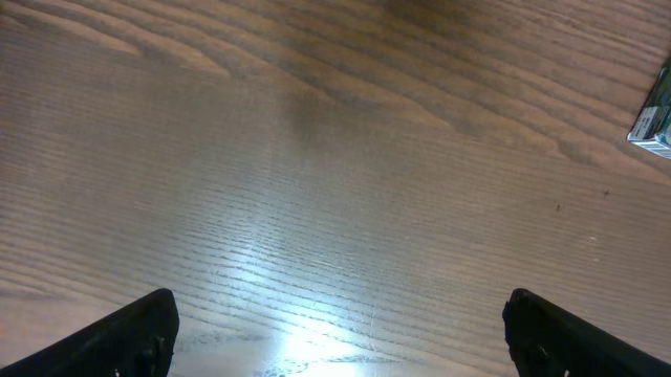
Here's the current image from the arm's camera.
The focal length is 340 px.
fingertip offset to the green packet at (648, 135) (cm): 22.1 to the right, then 0.1 up, then 16.2 forward
